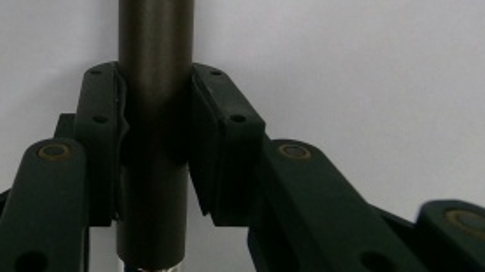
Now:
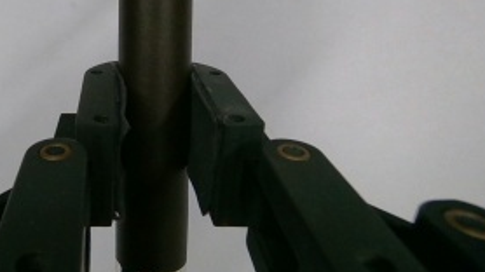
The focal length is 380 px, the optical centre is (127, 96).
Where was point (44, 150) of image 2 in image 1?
on the gripper
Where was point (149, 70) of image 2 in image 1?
moved
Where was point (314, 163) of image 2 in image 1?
on the gripper
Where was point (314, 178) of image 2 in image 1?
on the gripper
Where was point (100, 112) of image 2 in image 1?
on the gripper
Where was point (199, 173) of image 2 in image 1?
on the gripper
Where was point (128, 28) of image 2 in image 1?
on the gripper
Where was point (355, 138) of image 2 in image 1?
out of view
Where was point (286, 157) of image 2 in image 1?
on the gripper
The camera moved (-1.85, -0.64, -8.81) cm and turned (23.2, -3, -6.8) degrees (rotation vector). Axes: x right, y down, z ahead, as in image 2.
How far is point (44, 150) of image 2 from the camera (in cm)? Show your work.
Match in image 1: it moves with the camera, so can't triangulate
Depth ~ 7.3 cm
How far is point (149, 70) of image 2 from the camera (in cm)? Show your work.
Match in image 1: it moved, so can't triangulate
Depth ~ 9.0 cm
